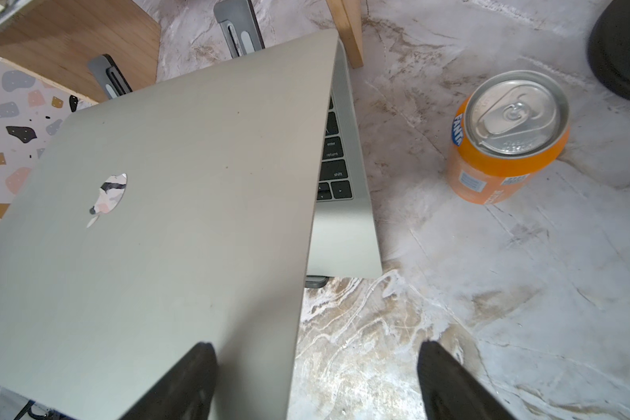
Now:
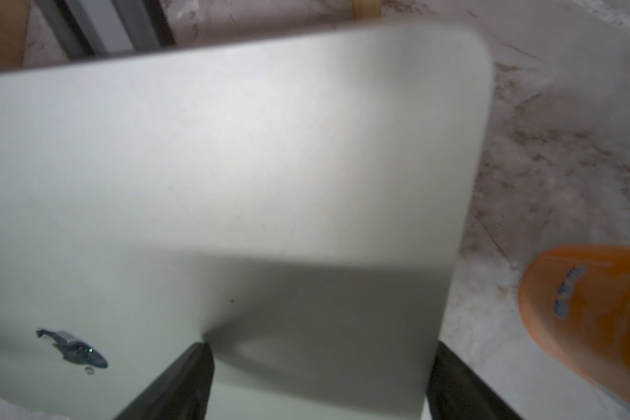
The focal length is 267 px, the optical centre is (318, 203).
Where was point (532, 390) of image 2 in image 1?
[460, 227]
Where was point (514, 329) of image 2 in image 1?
[448, 193]
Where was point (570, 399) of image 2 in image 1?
[483, 228]
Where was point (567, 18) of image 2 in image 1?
[470, 13]
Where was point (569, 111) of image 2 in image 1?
[474, 64]
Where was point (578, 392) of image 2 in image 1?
[487, 223]
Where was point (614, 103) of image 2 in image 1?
[500, 55]
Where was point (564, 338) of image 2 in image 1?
[450, 168]
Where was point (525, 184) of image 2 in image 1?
[450, 110]
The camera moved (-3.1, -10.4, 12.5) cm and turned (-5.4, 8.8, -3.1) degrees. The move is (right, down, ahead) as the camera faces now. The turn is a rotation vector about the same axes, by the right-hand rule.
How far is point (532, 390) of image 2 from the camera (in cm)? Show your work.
Same point in image 1: (460, 227)
Lens distortion: small, but non-square pixels can throw off triangulation
Depth ≈ 16.2 cm
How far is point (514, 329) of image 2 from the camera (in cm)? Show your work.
Same point in image 1: (448, 193)
Lens distortion: small, but non-square pixels can throw off triangulation
Depth ≈ 16.8 cm
